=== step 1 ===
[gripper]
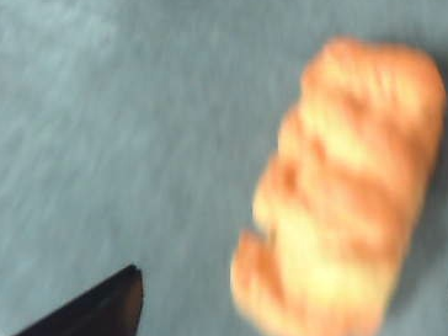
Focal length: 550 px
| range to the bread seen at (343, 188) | 178 millimeters |
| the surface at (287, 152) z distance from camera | 198 millimeters |
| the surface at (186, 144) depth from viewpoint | 260 millimeters |
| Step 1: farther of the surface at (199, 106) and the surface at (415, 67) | The surface at (199, 106) |
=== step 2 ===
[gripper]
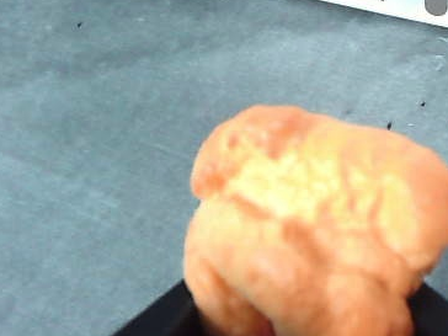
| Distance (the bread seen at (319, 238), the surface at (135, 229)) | 224 millimeters |
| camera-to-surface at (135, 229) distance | 311 millimeters |
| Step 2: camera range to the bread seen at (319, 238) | 97 millimeters |
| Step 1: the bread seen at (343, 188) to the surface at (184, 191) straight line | 97 millimeters |
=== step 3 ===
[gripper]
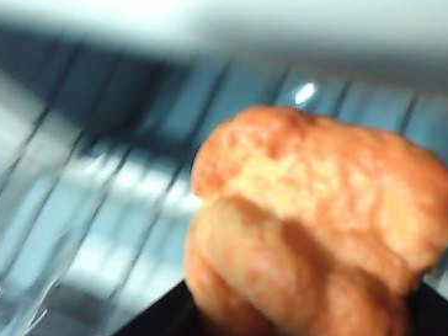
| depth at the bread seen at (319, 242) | 103 millimeters |
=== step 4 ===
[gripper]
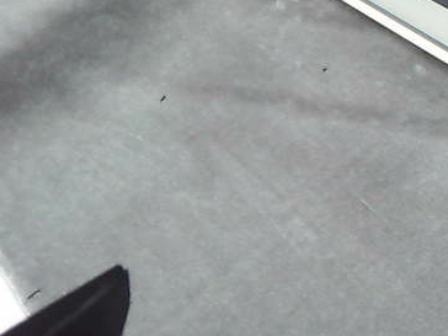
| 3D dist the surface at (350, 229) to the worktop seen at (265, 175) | 69 millimeters |
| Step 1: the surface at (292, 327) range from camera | 183 millimeters |
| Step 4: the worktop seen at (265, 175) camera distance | 370 millimeters |
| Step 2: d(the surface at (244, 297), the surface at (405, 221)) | 32 millimeters |
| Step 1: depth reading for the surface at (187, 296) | 246 millimeters |
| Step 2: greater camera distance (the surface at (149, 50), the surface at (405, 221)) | The surface at (149, 50) |
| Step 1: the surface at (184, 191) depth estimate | 256 millimeters |
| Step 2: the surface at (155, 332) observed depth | 94 millimeters |
